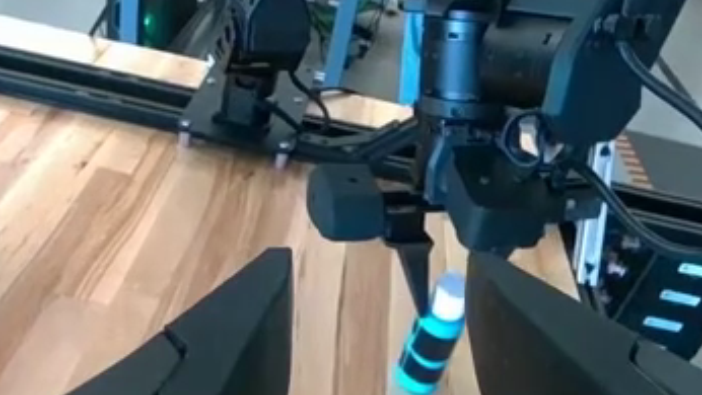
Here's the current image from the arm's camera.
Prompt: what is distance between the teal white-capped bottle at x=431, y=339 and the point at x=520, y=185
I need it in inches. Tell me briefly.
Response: About 5.9 in apart.

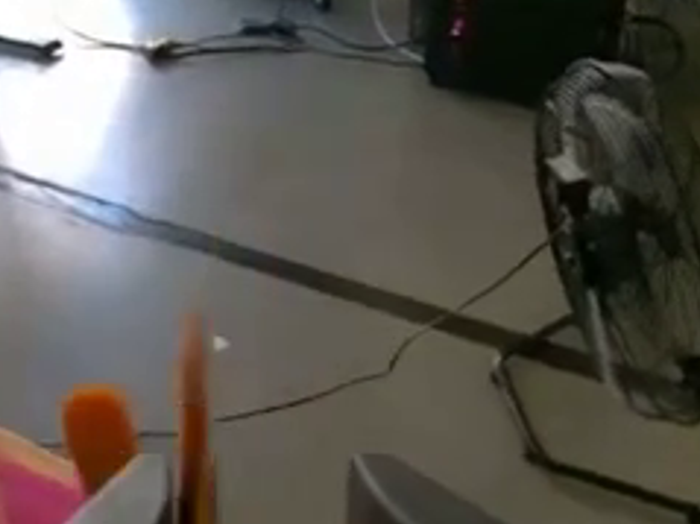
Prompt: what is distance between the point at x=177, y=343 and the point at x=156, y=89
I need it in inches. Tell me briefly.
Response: About 49.8 in apart.

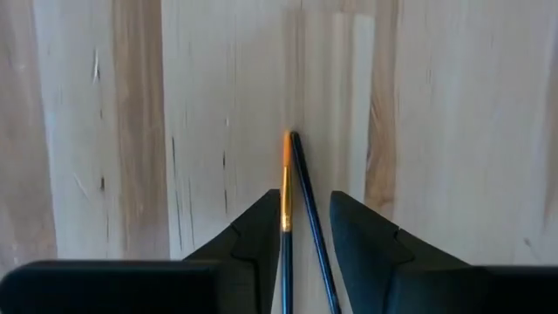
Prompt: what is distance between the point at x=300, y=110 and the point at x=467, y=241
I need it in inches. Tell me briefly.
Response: About 4.4 in apart.

